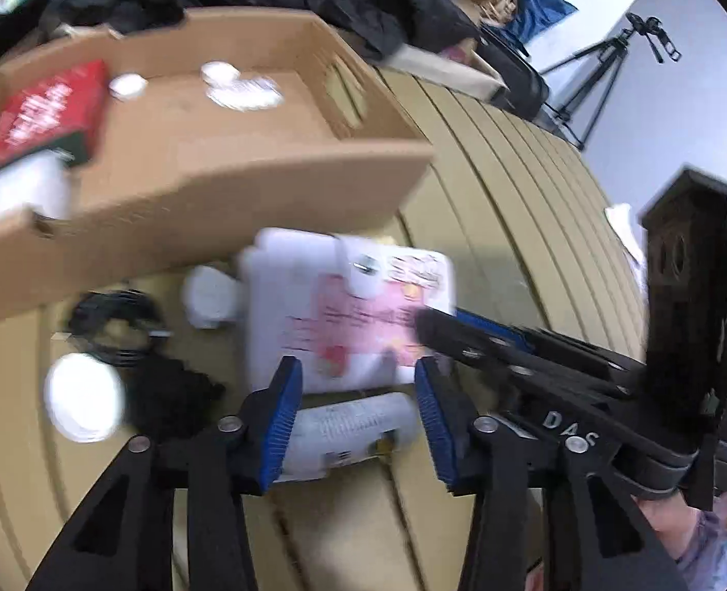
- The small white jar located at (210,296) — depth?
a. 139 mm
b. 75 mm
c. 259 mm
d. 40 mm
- a.
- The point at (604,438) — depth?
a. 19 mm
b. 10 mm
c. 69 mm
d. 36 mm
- c.
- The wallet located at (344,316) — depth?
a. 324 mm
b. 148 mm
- b.
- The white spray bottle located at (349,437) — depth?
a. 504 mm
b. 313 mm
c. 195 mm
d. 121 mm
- d.
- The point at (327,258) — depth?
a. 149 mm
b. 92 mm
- a.
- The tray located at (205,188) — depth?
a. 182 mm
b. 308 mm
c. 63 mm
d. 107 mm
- d.
